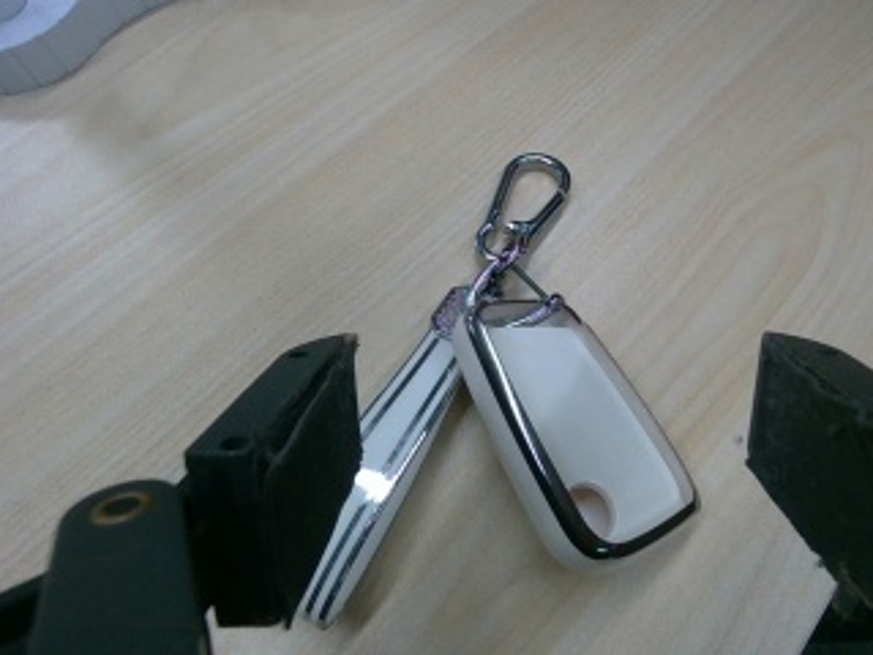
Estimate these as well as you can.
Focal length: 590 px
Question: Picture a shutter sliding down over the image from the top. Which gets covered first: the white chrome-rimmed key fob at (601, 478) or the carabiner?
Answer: The carabiner

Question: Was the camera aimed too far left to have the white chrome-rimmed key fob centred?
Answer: Yes

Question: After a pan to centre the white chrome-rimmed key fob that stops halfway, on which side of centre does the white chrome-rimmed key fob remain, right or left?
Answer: Right

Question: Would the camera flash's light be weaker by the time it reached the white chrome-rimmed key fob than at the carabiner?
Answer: No

